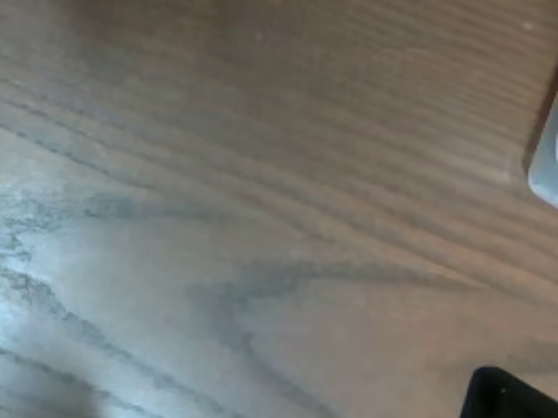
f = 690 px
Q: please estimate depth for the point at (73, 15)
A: 0.225 m.
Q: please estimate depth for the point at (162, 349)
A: 0.264 m.
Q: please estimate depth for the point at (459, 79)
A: 0.264 m.
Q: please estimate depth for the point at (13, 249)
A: 0.241 m.
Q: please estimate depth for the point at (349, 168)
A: 0.263 m.
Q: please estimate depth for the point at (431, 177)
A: 0.271 m.
